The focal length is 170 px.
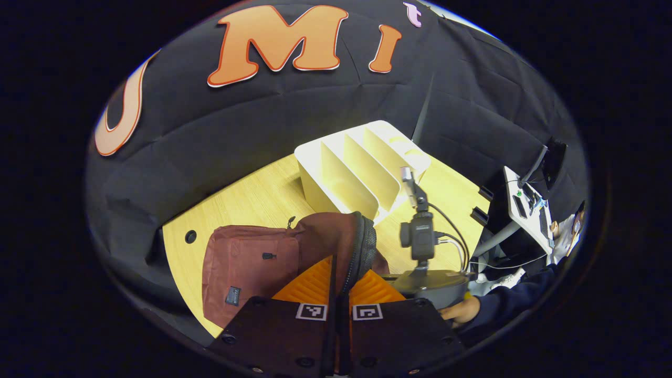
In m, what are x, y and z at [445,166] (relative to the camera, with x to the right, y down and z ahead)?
(0.517, -0.141, 0.652)

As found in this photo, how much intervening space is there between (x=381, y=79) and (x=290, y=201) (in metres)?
0.665

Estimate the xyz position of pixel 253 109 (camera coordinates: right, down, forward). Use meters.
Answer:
(-0.215, -0.252, 0.355)

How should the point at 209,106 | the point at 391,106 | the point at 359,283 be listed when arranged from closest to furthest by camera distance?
1. the point at 359,283
2. the point at 209,106
3. the point at 391,106

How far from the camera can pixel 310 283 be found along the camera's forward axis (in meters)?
0.093

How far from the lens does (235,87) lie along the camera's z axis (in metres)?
0.264

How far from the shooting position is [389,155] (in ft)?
1.531

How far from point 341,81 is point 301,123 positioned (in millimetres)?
218

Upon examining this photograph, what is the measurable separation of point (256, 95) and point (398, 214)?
0.547 metres

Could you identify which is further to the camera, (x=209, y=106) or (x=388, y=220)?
(x=388, y=220)

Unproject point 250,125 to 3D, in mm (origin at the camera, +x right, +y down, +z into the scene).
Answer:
(-236, -217, 392)

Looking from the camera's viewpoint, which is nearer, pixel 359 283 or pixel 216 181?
pixel 359 283

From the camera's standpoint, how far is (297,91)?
1.276 ft

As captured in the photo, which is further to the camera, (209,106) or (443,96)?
(443,96)

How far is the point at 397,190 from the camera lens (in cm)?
39.5

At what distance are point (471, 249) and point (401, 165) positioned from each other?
1.324 ft

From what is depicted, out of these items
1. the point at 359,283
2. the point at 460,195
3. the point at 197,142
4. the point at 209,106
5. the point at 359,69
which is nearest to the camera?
the point at 359,283

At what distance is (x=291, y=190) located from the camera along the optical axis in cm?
52.4

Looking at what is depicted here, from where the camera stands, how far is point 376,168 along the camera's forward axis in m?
0.419

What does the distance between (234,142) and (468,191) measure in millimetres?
889

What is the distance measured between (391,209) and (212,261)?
1.616 ft

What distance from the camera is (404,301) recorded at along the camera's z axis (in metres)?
0.066

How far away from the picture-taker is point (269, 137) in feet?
1.580
